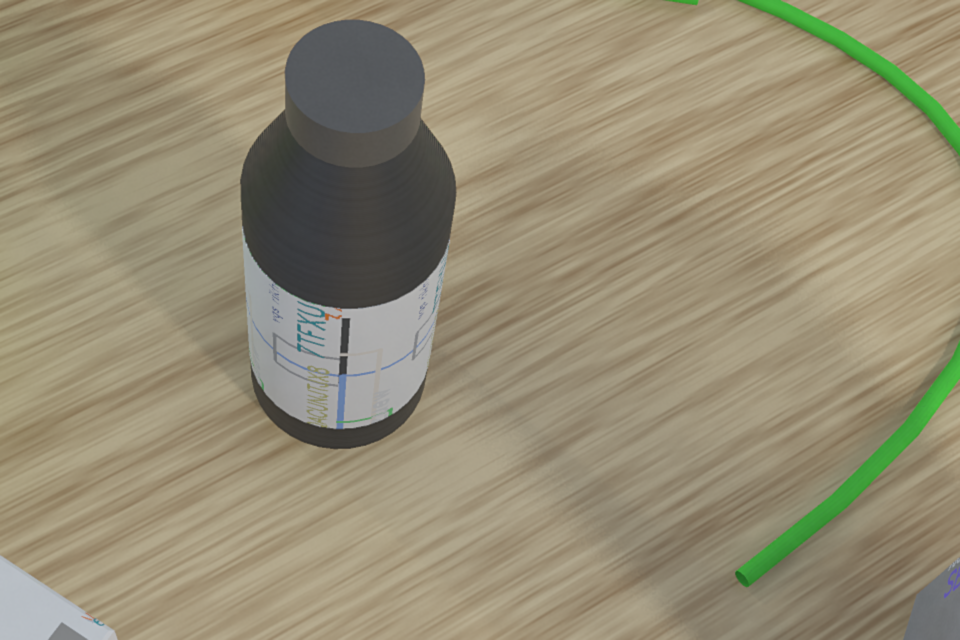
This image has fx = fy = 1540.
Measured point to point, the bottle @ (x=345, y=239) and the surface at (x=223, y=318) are 121 mm apart.
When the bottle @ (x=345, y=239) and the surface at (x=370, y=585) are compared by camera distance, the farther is the surface at (x=370, y=585).
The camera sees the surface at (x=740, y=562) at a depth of 439 mm.
